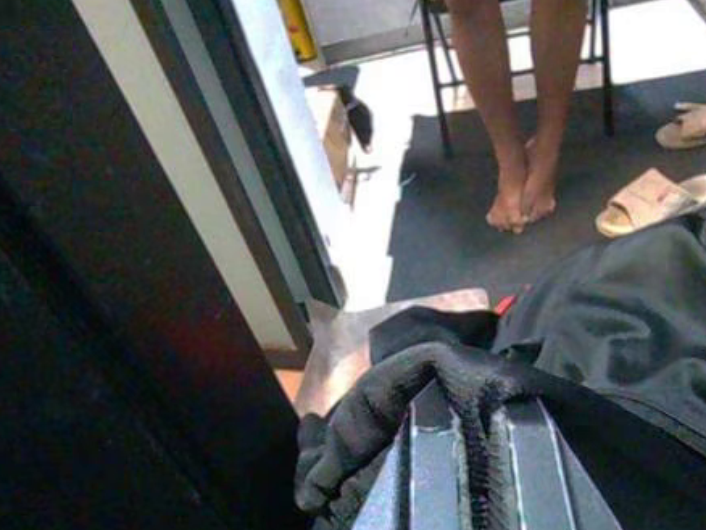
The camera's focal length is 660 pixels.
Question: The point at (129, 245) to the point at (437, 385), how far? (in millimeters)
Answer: 234 millimeters

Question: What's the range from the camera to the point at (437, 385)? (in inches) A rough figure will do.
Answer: 4 inches

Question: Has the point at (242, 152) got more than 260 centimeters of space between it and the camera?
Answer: no

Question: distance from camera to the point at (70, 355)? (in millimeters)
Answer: 213 millimeters

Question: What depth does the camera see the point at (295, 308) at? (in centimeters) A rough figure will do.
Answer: 114 centimeters

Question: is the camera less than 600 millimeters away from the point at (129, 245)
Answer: yes

